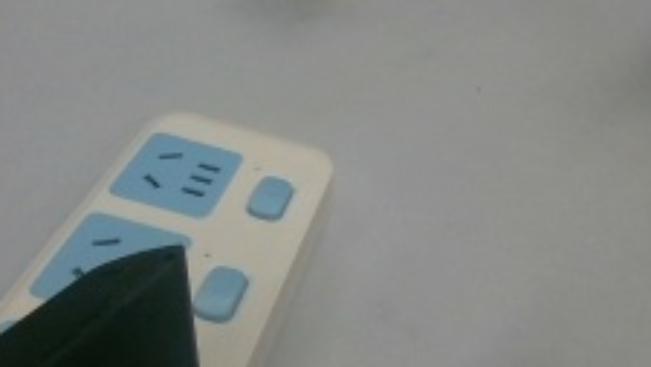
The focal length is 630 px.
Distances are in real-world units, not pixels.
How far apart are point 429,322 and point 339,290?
1.39 inches

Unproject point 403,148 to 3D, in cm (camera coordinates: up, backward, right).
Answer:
(1.6, -29.2, 3.7)

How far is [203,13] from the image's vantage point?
354 millimetres

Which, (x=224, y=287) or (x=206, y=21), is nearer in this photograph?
(x=224, y=287)

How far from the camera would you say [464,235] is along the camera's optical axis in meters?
0.26

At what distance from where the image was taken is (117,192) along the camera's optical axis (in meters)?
0.22

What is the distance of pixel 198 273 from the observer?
202 millimetres

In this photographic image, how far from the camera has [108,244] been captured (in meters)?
0.21

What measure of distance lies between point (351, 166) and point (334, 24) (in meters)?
0.11

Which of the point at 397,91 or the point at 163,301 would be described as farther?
the point at 397,91

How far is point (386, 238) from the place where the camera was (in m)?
0.25

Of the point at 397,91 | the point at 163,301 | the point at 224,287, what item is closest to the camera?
the point at 163,301

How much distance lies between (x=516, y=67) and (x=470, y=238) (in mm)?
133

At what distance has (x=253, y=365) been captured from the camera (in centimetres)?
18.5

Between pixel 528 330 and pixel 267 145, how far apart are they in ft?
0.40

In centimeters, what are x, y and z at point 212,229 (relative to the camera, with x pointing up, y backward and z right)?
(-1.6, -21.5, -3.6)

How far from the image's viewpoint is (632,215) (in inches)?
10.68

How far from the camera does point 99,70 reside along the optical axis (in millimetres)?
314

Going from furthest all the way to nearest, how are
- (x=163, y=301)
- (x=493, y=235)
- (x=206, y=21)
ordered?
(x=206, y=21) → (x=493, y=235) → (x=163, y=301)

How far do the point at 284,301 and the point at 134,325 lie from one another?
13.1 centimetres

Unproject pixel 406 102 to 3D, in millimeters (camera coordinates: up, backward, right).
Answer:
(40, -316, 41)

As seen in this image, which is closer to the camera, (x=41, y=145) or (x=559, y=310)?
(x=559, y=310)

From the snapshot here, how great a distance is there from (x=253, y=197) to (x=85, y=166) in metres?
0.09
